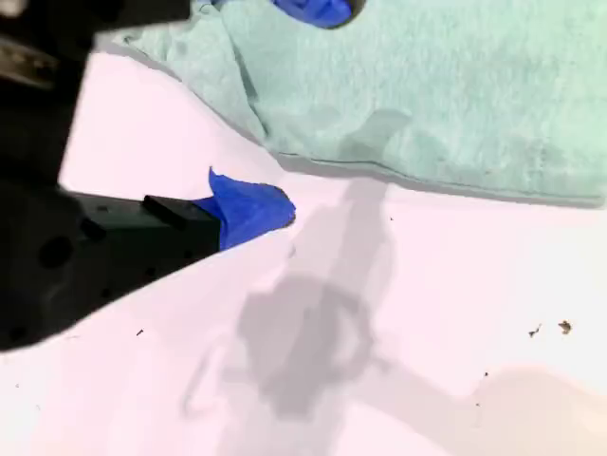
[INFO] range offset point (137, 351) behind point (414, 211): 2.4in
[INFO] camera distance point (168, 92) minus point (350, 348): 3.7in
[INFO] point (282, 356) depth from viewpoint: 5.4in
